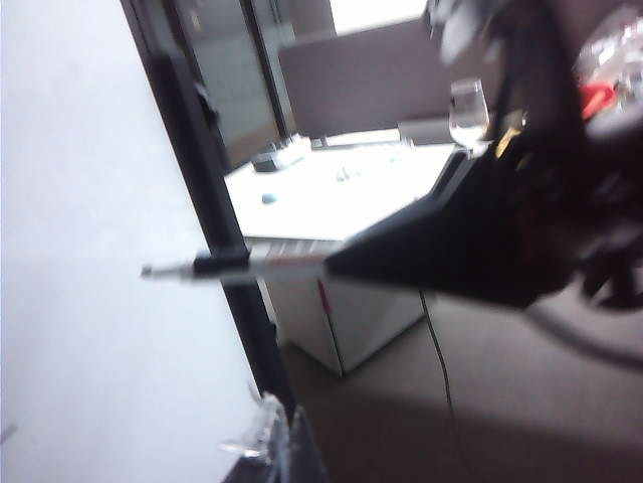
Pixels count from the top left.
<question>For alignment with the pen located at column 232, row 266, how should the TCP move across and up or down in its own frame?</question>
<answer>left: 3.8 centimetres, down: 3.6 centimetres</answer>
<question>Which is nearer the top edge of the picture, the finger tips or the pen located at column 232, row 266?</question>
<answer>the pen located at column 232, row 266</answer>
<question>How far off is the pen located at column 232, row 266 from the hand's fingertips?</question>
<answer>13.0 centimetres</answer>
